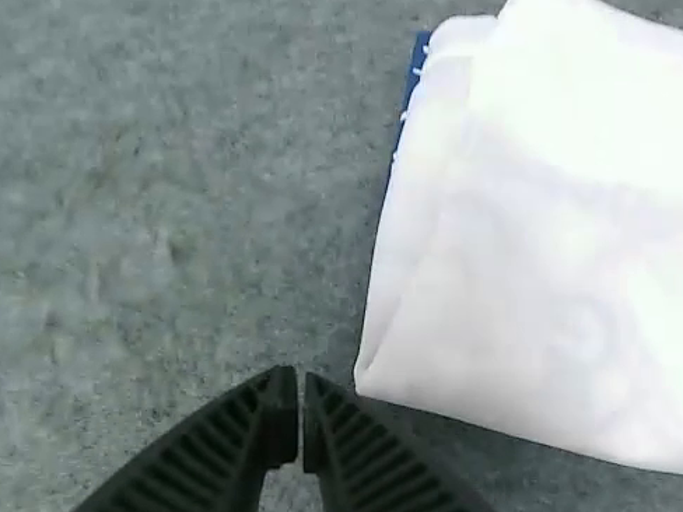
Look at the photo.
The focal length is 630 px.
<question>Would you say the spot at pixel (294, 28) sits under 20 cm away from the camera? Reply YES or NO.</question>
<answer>NO</answer>
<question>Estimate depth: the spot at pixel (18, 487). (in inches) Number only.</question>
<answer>8.1</answer>
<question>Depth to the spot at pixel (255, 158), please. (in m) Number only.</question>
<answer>0.263</answer>
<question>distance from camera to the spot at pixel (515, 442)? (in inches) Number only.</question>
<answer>8.3</answer>
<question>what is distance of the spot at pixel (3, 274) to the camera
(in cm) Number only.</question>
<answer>24.0</answer>
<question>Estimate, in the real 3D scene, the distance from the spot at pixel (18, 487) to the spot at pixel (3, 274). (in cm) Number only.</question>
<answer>8.1</answer>
